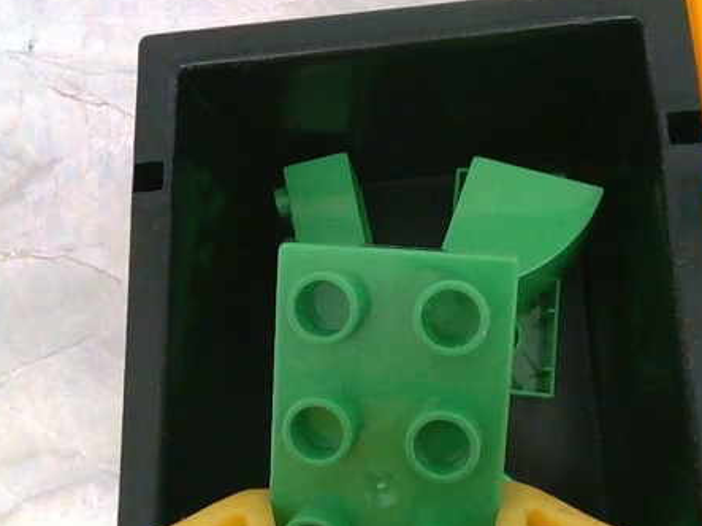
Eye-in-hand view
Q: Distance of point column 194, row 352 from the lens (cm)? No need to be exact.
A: 14 cm from the camera.
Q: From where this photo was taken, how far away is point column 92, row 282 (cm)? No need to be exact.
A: Around 22 cm.
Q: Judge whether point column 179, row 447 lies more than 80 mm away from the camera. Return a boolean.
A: True
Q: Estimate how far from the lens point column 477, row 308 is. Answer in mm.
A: 77 mm or so.
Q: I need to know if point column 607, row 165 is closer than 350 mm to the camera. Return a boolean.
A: True
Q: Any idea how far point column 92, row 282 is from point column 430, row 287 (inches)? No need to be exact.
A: The distance is about 7 in.
